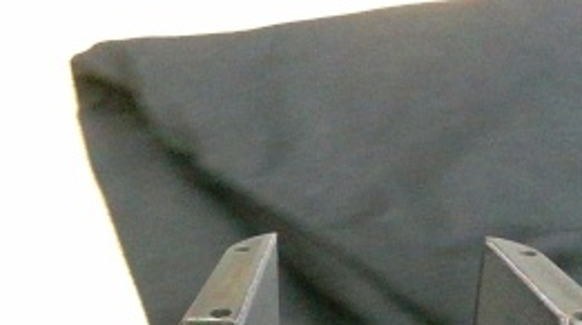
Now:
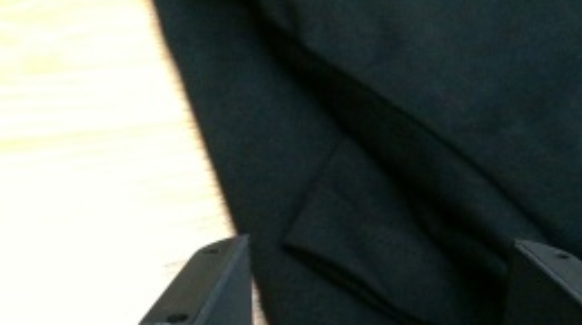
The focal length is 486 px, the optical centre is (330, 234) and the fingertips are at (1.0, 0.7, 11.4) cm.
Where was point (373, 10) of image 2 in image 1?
[265, 119]
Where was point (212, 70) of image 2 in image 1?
[130, 194]
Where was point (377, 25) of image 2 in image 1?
[268, 134]
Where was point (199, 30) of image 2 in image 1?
[117, 159]
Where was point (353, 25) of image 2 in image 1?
[245, 138]
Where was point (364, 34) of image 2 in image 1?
[255, 145]
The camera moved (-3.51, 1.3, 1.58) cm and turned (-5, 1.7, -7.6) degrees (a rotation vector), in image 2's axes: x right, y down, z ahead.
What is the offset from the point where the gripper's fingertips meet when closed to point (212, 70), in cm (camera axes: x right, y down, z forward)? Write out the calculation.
Same point in image 1: (130, 194)
Lens distortion: small
Corrected for the turn = (130, 194) rotated by (5, -1.7, 7.6) degrees = (120, 122)
Parallax in x = 120 - 212 = -92 px
Pixels from centre = 120 - 330 = -210 px
Depth = (focal length · move right - pixels from centre · move ahead) / parallax = (486 · (-3.51) - (-210) · 1.58) / (-92) = (-1705.86 - (-331.8)) / (-92) = -1374.06 / (-92) = 14.9 cm
Right of the camera = (x - centre x) · depth / focal length = (212 - 330) · 14.9 / 486 = -3.6 cm
Down from the camera = (y - centre y) · depth / focal length = (70 - 234) · 14.9 / 486 = -5.0 cm
From the fingertips = (right, down, depth) - fingertips = (-3.6, -5.0, 14.9) - (1.0, 0.7, 11.4) = (-4.6, -5.7, 3.5) cm
Would the fingertips close on that exact spot? no
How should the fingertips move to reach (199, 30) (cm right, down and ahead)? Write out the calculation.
Same point in image 1: (117, 159)
Lens distortion: small
Corrected for the turn = (117, 159) rotated by (5, -1.7, 7.6) degrees = (110, 84)
Parallax in x = 110 - 199 = -89 px
Pixels from centre = 110 - 330 = -220 px
Depth = (focal length · move right - pixels from centre · move ahead) / parallax = (486 · (-3.51) - (-220) · 1.58) / (-89) = (-1705.86 - (-347.6)) / (-89) = -1358.26 / (-89) = 15.3 cm
Right of the camera = (x - centre x) · depth / focal length = (199 - 330) · 15.3 / 486 = -4.1 cm
Down from the camera = (y - centre y) · depth / focal length = (30 - 234) · 15.3 / 486 = -6.4 cm
From the fingertips = (right, down, depth) - fingertips = (-4.1, -6.4, 15.3) - (1.0, 0.7, 11.4) = (-5.1, -7.1, 3.9) cm
Would the fingertips close on that exact spot? no
